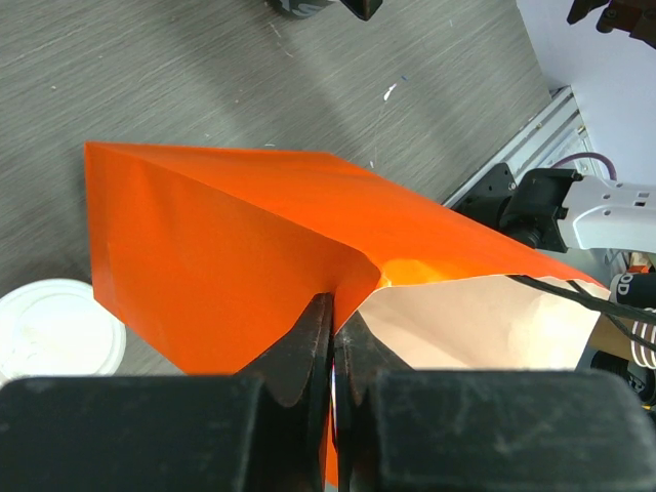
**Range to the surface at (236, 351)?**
19.4 cm

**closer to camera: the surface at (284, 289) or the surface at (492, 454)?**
the surface at (492, 454)

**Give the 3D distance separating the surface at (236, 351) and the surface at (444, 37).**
51.3 cm

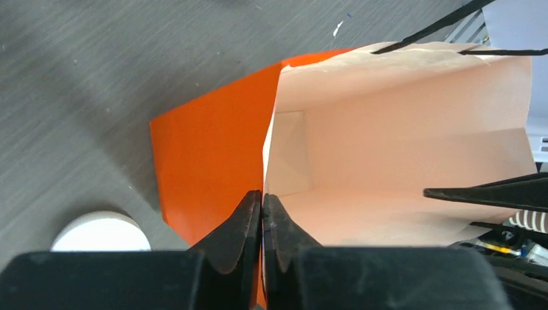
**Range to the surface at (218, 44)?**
37.8 cm

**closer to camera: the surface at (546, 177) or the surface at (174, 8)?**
the surface at (546, 177)

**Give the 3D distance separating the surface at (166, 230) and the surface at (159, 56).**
20.0 cm

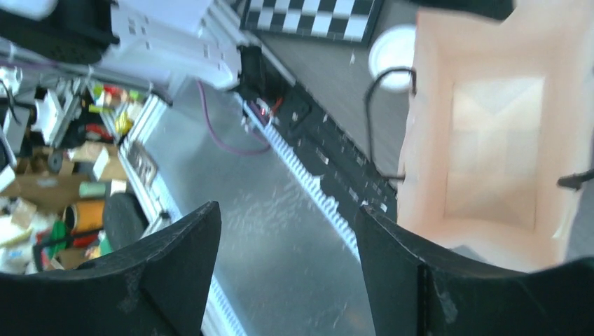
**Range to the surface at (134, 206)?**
103.9 cm

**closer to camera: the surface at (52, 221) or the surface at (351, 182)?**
the surface at (351, 182)

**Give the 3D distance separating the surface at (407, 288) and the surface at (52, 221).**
286.7 cm

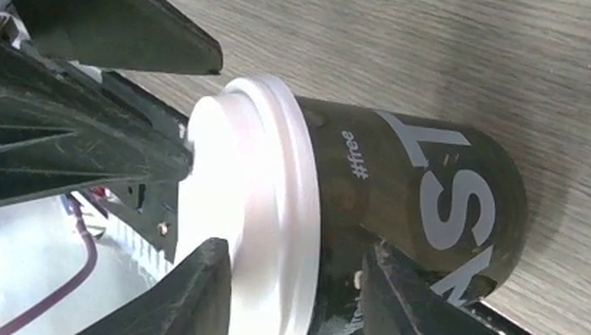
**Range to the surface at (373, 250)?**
13.9 cm

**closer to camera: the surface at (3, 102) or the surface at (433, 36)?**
the surface at (3, 102)

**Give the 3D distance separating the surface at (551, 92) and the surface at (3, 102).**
17.5 cm

